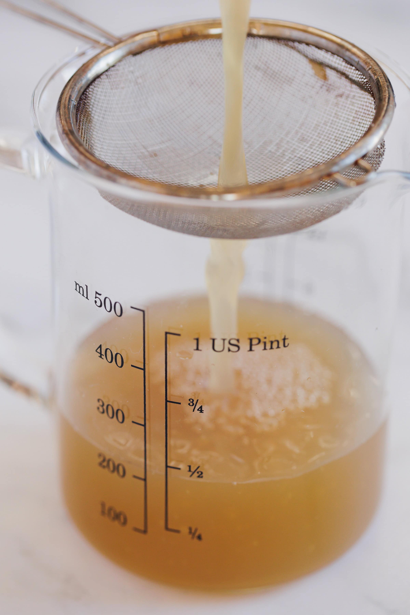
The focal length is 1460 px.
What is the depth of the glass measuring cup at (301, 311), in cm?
42.6
